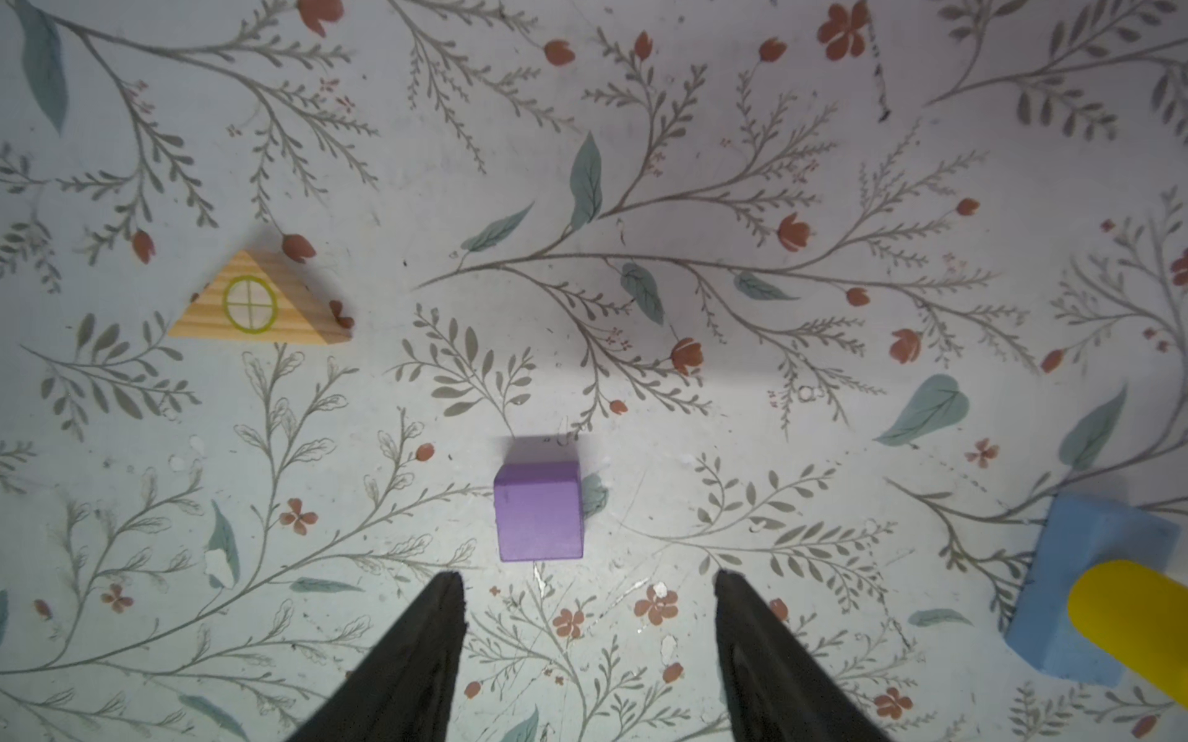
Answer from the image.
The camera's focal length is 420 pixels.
A pointer held at the small purple wooden cube located at 539,511 should indicate the light blue block located at 1049,592. Which way in the image does it aim horizontally, right or left?
right
If the small purple wooden cube located at 539,511 tows the light blue block located at 1049,592 behind it, which way is the pair heading in the image, right or left?
left
